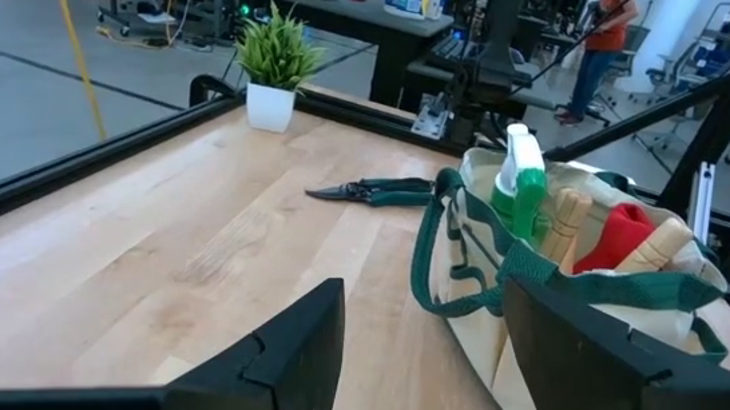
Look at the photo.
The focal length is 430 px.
Determine whether the spot at pixel (119,107) is positioned at a distance of less than 2 metres from the camera.
=> no
So how far away from us is the spot at pixel (154,28) in this picture? Use a full sentence.
=> From the lens, the spot at pixel (154,28) is about 4.31 metres away.
Distance of the spot at pixel (262,283) from the lens? Use a full sentence.
=> Along the camera's viewing axis, the spot at pixel (262,283) is 0.37 metres out.
Estimate the camera's range to the spot at pixel (155,130). Use a full sentence.
=> The depth of the spot at pixel (155,130) is 0.55 metres.
How far does the camera sit from the spot at pixel (79,187)? Use a full sentence.
=> In camera coordinates, the spot at pixel (79,187) has a depth of 0.43 metres.
Give the depth of the spot at pixel (43,23) relative to the camera. Use a full sentence.
=> Relative to the camera, the spot at pixel (43,23) sits at a depth of 3.94 metres.
Find the distance between the spot at pixel (681,31) and the camera. Use a full sentence.
=> The distance from the camera to the spot at pixel (681,31) is 4.24 metres.
